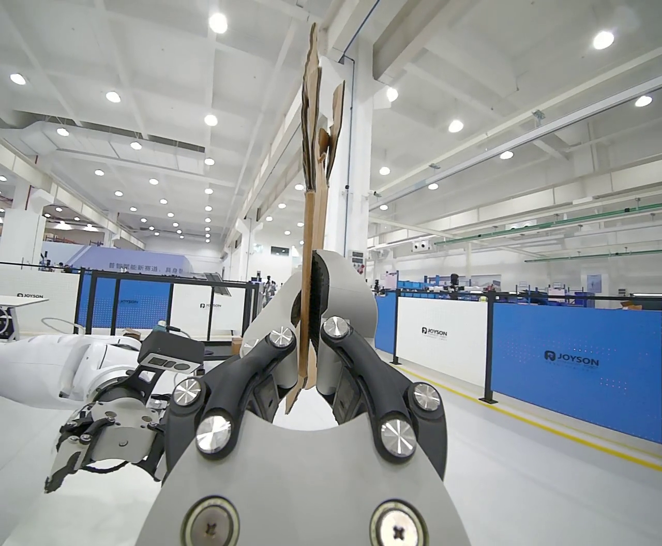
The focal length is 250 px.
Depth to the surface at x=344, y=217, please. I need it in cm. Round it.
375 cm
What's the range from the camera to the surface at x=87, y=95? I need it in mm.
3481 mm
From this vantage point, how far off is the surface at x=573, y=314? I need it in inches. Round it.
77 in
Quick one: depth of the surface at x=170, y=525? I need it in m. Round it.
0.04 m
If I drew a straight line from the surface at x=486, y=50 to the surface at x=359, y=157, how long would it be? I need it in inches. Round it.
82 in
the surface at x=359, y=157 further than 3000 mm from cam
yes
